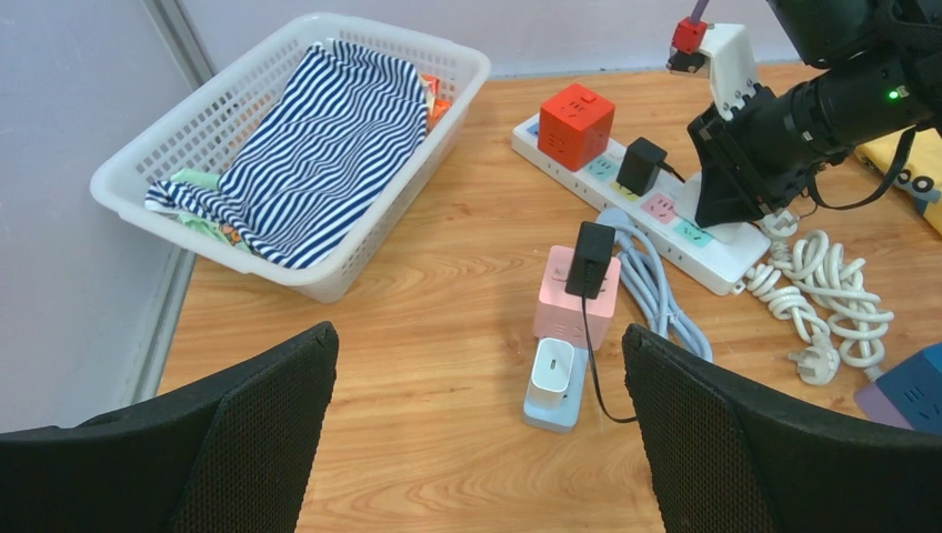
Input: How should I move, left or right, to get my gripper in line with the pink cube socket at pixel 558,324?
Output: Right
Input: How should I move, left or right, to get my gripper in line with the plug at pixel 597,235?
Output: Right
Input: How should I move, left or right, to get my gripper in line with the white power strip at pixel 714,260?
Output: Right
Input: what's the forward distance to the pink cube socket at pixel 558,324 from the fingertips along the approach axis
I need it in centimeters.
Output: 13.9 cm
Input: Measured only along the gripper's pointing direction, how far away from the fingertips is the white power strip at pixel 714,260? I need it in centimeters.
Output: 22.9 cm
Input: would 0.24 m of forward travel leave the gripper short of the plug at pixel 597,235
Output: No
